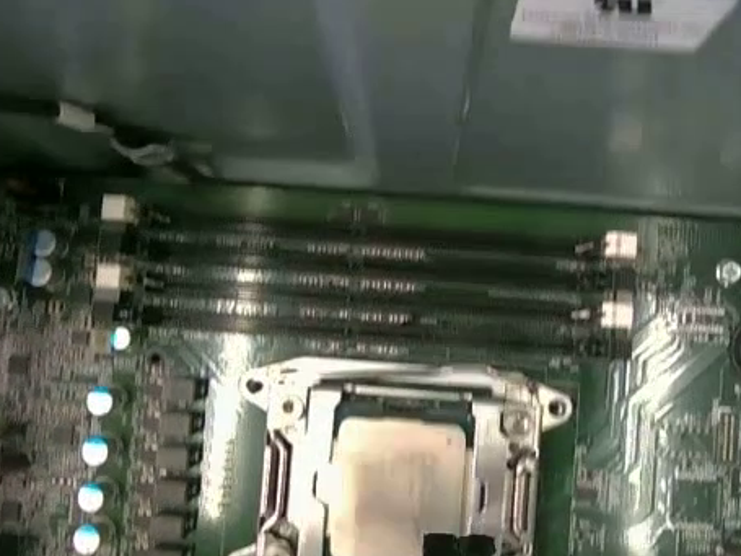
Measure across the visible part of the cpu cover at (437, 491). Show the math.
Physical span ≈ 8.2 cm
Opposite edges: (263, 480), (534, 498)
Apparent span = √((534 - 263)² + (498 - 480)²) = 272 px
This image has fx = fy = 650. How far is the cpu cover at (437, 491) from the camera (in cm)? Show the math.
Distance = focal length × physical span / apparent span = 650 × 8.2 / 272 = 19.6 cm
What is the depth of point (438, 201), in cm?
20.3
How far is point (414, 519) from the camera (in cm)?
19.2
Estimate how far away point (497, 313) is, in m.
0.201
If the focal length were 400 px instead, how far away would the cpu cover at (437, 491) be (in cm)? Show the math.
Distance = focal length × physical span / apparent span = 400 × 8.2 / 272 = 12.1 cm
